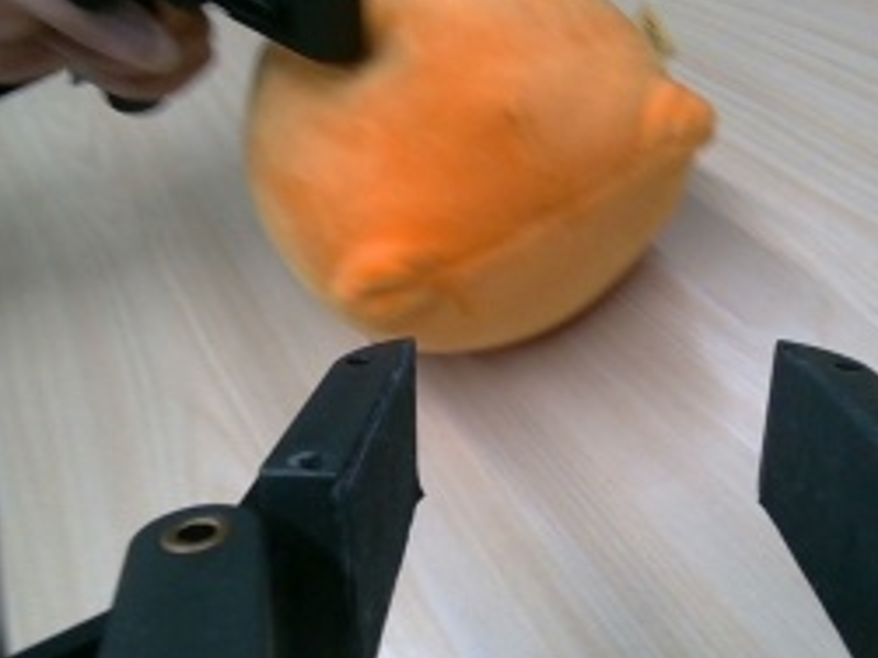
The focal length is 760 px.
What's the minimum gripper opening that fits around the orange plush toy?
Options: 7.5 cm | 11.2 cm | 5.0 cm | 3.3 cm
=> 11.2 cm
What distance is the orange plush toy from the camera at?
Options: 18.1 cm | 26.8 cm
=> 18.1 cm
